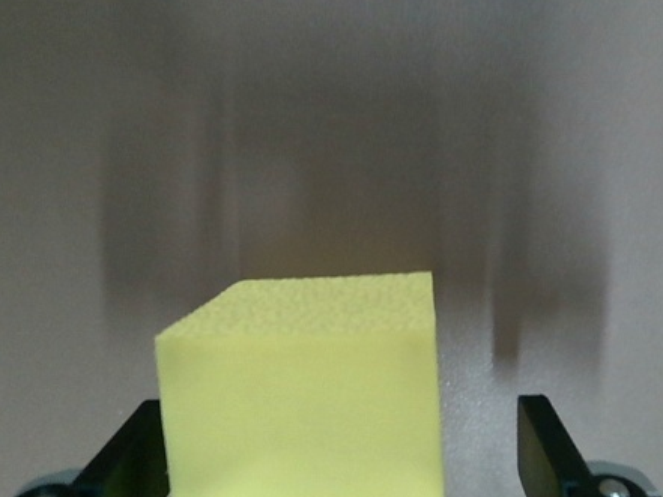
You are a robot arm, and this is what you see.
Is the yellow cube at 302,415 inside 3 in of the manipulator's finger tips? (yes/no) yes
